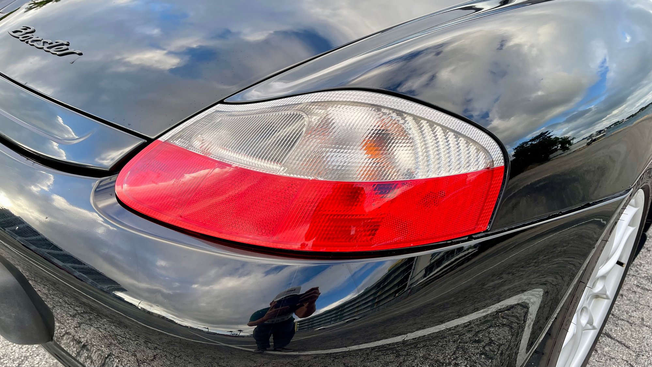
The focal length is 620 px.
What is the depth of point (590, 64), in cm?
86.6
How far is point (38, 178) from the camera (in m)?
0.809
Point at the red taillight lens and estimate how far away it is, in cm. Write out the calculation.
Pixel: (319, 175)
Endpoints: (118, 175), (502, 178)
Size in the image = √((502 − 118)² + (178 − 175)²) = 384 px
Actual size ≈ 45.0 cm
Distance = focal length × actual size / size in the image = 620 × 45.0 / 384 = 72.7 cm
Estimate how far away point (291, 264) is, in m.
0.700
